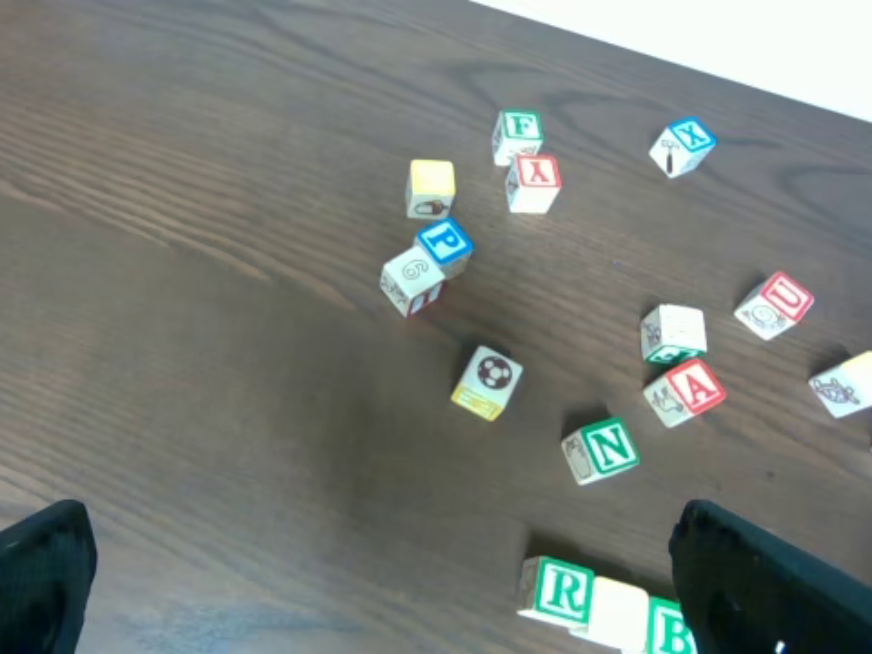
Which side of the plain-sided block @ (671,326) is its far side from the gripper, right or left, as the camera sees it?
right
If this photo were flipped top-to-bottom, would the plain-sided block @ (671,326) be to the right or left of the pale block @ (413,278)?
right
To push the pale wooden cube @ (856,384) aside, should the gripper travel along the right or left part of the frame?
right
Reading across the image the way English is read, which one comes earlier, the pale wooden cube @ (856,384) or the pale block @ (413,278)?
the pale block
